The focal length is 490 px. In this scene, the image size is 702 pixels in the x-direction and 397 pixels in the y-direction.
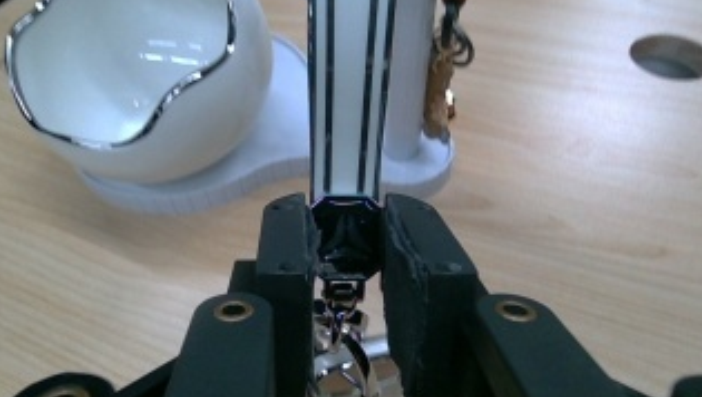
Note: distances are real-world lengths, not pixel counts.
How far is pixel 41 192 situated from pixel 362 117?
27.4 centimetres

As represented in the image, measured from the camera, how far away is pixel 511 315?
0.073 metres

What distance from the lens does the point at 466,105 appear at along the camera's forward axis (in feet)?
1.043

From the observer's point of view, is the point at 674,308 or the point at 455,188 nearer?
the point at 674,308

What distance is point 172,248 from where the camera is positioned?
25.7 centimetres

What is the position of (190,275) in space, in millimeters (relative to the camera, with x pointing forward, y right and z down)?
(246, -84, 40)

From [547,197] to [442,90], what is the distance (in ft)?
0.279

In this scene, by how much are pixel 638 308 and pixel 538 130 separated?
117 millimetres

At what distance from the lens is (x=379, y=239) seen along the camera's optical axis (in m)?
0.098

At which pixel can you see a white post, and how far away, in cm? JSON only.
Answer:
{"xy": [415, 43], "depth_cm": 21.8}

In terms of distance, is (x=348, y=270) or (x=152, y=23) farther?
(x=152, y=23)

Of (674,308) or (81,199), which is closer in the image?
(674,308)

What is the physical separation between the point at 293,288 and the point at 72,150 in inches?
7.46

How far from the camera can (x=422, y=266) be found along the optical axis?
7.8 centimetres

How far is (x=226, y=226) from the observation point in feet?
0.870

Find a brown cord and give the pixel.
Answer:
(446, 34)

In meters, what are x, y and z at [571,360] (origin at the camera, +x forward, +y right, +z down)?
(0.063, 0.028, 0.020)

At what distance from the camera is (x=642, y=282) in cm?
23.9

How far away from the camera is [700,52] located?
1.131 ft
